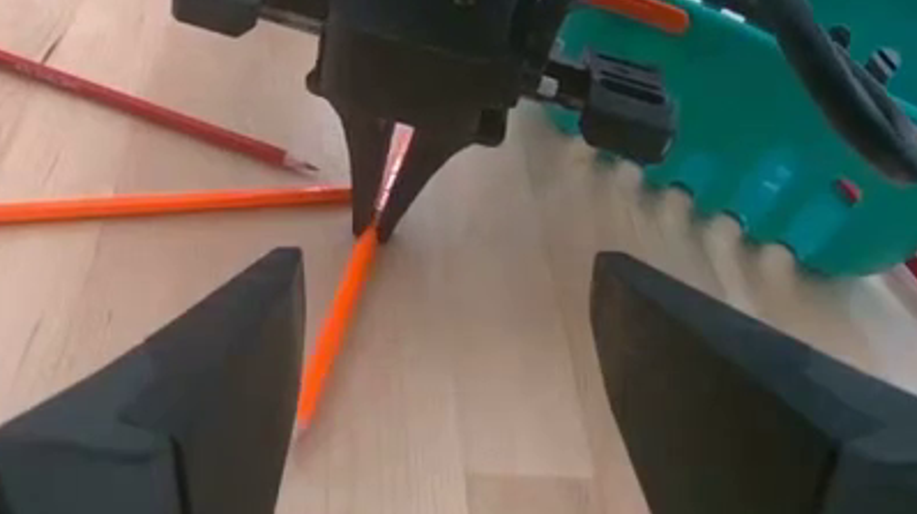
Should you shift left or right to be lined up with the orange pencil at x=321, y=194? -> Pretty sure it's left.
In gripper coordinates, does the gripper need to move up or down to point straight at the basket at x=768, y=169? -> It's down.
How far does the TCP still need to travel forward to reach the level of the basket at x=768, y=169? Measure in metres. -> 0.206 metres or so.
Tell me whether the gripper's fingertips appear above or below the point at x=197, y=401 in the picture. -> In the picture, the gripper's fingertips are above the point at x=197, y=401.
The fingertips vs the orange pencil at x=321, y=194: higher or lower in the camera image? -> In the camera image, the fingertips appear lower than the orange pencil at x=321, y=194.
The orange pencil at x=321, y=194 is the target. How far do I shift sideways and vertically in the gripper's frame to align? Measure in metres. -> Move 0.033 metres left and 0.067 metres down.
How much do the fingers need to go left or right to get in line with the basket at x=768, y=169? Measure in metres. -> Probably 0.159 metres right.
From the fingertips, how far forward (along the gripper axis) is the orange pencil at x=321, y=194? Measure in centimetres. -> I'd say 20.8 centimetres.
